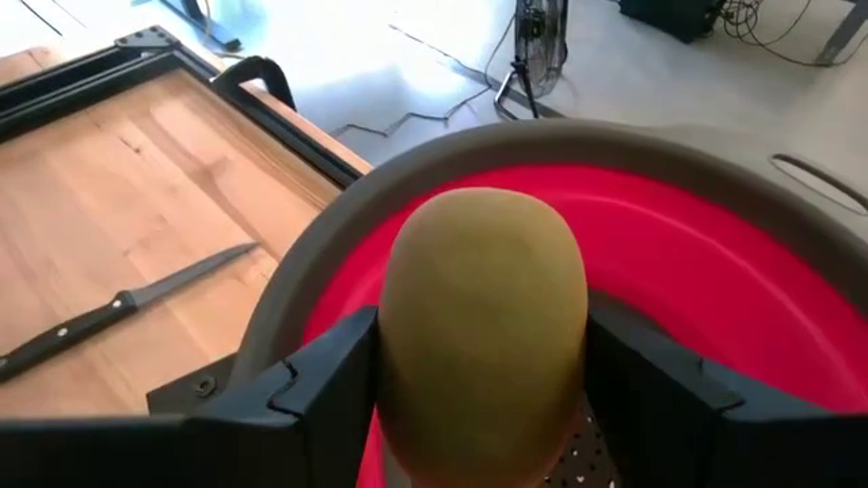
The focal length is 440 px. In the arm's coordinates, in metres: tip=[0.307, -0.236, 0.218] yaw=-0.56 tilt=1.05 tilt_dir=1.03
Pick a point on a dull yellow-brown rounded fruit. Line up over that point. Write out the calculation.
Dull yellow-brown rounded fruit: at (483, 298)
Spot straight below the gripper: (485, 319)
Error right in the image ≈ -0.002 m
Error up in the image ≈ -0.008 m, ignoring height (the point only appears above the landing spot because of the viewpoint)
Image right, in the arm's axes = (cos(yaw), sin(yaw)) = (cos(-0.56), sin(-0.56)) = (0.847, -0.531)
Image up, in the arm's axes = (-sin(yaw), cos(yaw)) = (0.531, 0.847)
Move = error right * image right + error up * image up = -0.002 * (0.847, -0.531) + (-0.008) * (0.531, 0.847) = (-0.006, -0.006) m
New position = tip + move = (0.307, -0.236) + (-0.006, -0.006) = (0.301, -0.242) m
Length of the move = sqrt((-0.006)^2 + (-0.006)^2) = 0.008 m
Lined up to begin with (within 0.02 m)? 0.008 < 0.02, so yes
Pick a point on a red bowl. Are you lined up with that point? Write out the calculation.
Red bowl: at (718, 258)
Spot straight below the gripper: (485, 319)
Error right in the image ≈ 0.095 m
Error up in the image ≈ 0.049 m
Image right, in the arm's axes = (cos(yaw), sin(yaw)) = (cos(-0.56), sin(-0.56)) = (0.847, -0.531)
Image up, in the arm's axes = (-sin(yaw), cos(yaw)) = (0.531, 0.847)
Move = error right * image right + error up * image up = 0.095 * (0.847, -0.531) + 0.049 * (0.531, 0.847) = (0.106, -0.009) m
New position = tip + move = (0.307, -0.236) + (0.106, -0.009) = (0.413, -0.245) m
Length of the move = sqrt(0.106^2 + (-0.009)^2) = 0.106 m
Lined up (within 0.02 m)? 0.106 >= 0.02, so no
